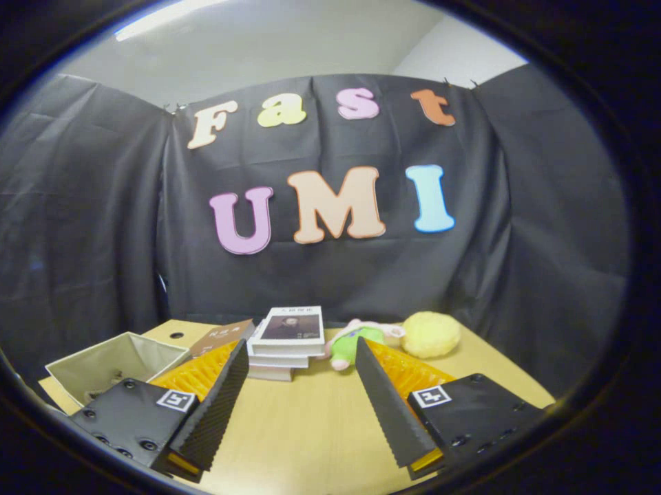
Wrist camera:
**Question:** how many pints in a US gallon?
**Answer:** 8 pints

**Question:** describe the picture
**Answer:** A fisheye view past two black and orange gripper fingers shows a wooden table with books, soft toys and an open bin, in front of a black curtain with colourful letters on it.

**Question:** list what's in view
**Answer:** A stack of books, a brown book-like item, an open bin, a green and pink plush, a fluffy yellow object, two gripper fingers, and big letters on a black curtain.

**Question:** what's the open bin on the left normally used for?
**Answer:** It's normally used for holding or storing small items.

**Question:** If I drew a straight line from the small plush doll at 352,342 to the brown book at 221,337, how long would it be in centimeters? Round it.
**Answer:** 34 cm.

